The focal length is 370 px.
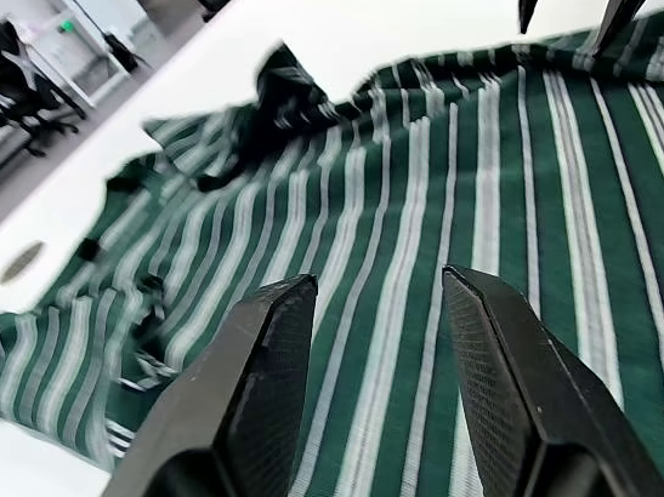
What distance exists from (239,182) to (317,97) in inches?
3.92

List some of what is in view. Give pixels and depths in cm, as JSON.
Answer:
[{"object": "striped cloth", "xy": [438, 187], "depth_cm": 22.5}]

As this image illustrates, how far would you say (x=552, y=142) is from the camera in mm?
205

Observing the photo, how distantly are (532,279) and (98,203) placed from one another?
1.494ft

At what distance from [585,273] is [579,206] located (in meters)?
0.039

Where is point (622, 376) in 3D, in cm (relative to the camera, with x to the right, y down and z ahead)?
(10.5, 4.6, 12.5)

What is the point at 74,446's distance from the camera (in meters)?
0.217

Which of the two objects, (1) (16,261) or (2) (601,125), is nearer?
(2) (601,125)

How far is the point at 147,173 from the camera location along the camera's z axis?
1.340 ft

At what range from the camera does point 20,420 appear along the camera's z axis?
0.814ft

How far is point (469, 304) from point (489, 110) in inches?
8.08

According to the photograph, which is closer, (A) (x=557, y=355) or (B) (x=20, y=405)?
(A) (x=557, y=355)

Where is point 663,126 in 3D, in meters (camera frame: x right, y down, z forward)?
(0.170, -0.063, 0.180)

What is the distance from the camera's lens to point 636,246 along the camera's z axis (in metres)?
0.151

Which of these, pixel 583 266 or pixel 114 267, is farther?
pixel 114 267

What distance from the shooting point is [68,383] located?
24.6cm

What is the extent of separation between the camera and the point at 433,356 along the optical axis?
16.1cm

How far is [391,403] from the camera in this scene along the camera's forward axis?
0.155m
